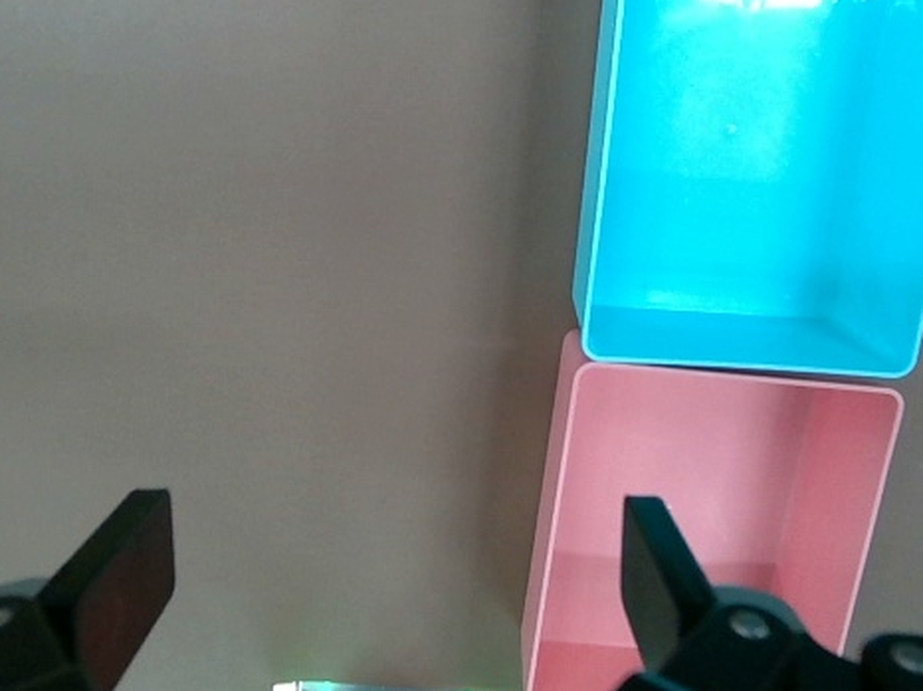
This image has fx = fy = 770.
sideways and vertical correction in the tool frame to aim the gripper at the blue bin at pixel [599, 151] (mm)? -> Go 116 mm right and 73 mm up.
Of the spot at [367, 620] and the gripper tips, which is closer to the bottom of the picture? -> The spot at [367, 620] is nearer the bottom of the picture than the gripper tips.
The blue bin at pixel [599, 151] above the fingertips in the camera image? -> Yes.
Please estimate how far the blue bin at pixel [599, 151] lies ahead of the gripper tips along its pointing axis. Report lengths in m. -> 0.383 m or so.
